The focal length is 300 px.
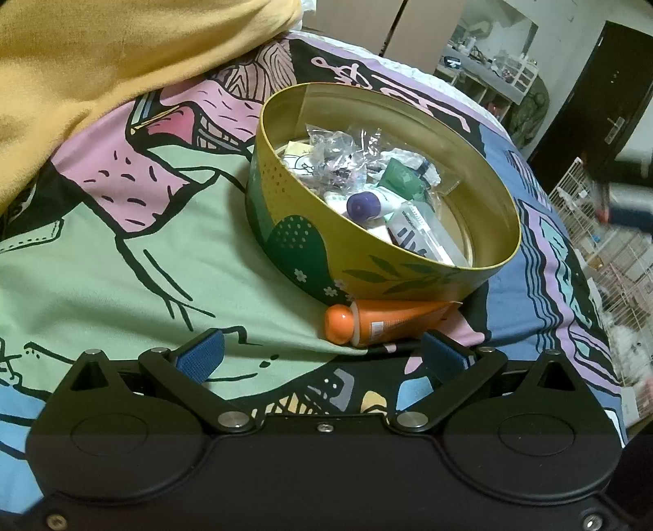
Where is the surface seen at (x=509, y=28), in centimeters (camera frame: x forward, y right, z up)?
(185.9, 175.6, 216.6)

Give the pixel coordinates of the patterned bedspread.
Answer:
(121, 253)

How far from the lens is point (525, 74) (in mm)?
1874

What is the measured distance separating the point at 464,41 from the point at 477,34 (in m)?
0.214

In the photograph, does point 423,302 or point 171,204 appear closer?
point 423,302

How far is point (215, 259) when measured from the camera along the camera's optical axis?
222 mm

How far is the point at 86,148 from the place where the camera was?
0.727 feet

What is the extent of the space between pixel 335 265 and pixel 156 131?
0.243 m

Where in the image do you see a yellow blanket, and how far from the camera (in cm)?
(102, 61), 21.2 cm

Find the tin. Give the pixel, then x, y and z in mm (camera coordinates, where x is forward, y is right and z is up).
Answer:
[380,281], at (200, 37, -17)

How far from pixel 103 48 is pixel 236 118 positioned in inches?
7.90

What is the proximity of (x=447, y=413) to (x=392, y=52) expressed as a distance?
230.4 cm

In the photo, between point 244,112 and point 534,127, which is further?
point 534,127

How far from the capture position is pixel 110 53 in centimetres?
21.4

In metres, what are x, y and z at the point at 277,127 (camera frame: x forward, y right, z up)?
(0.308, -0.052, 0.140)

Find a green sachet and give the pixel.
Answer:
[401, 179]

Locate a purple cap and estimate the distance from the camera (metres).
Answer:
(363,204), 0.234 metres

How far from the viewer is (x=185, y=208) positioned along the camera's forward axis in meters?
0.237

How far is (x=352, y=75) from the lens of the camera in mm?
595

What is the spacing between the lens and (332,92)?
0.327 m

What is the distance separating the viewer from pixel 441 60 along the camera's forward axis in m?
1.801

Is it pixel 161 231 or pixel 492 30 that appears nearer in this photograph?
pixel 161 231

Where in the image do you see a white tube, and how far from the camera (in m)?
(386, 202), 0.247 m
